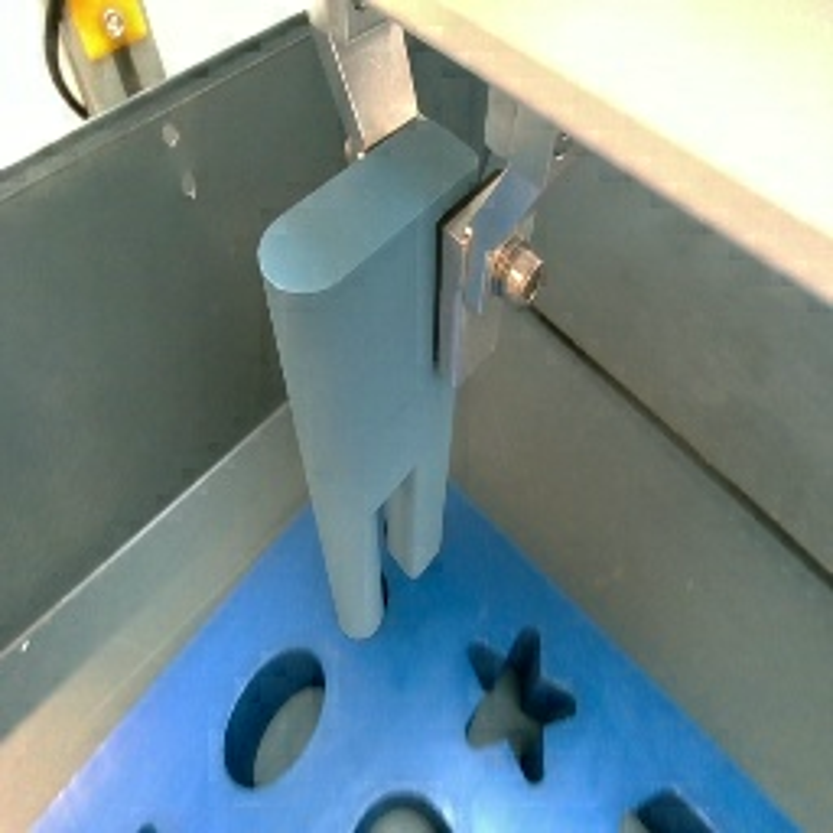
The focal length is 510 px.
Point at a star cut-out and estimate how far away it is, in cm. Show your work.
Location: (515, 707)
Edge pixels: (480, 703), (575, 707)
Size in pixels = sqrt((575 - 480)^2 + (707 - 703)^2) = 95 px
Real size: about 3.8 cm
Depth = focal length * real size / size in pixels = 510 * 3.8 / 95 = 20.4 cm
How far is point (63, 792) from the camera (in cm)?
18.8
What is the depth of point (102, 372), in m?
0.248
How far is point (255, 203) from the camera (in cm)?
27.3
